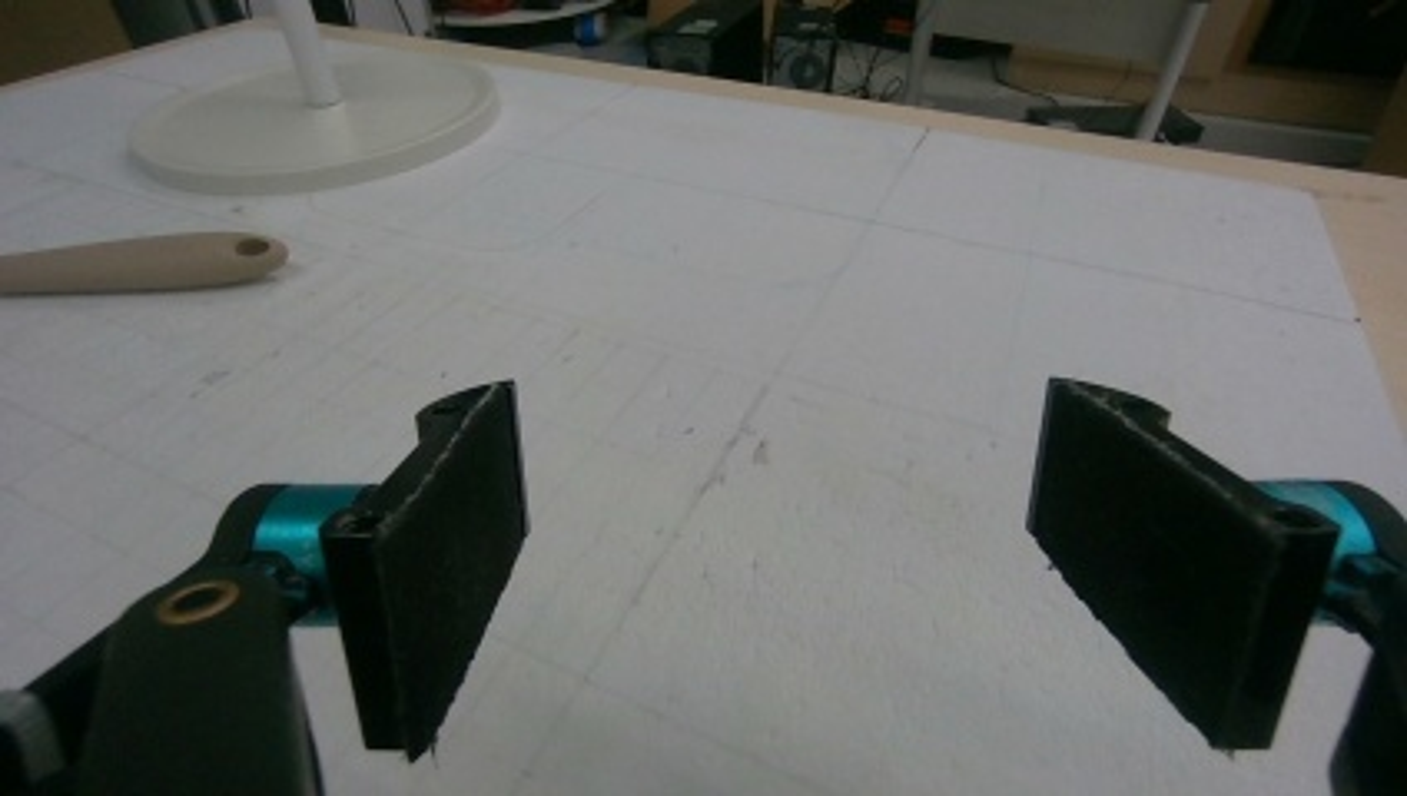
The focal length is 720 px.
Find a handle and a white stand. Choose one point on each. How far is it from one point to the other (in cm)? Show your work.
Handle: at (204, 257), depth ≈ 29.5 cm
White stand: at (320, 124), depth ≈ 41.7 cm
Difference in the image plane ≈ 10.3 cm
Depth difference = 41.7 - 29.5 = 12.2 cm
Distance = √(difference in the image plane² + depth difference²) = √(10.3² + 12.2²) = 16.0 cm
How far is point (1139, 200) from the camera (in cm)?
35.9
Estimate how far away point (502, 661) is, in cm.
17.6
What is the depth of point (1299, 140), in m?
2.008
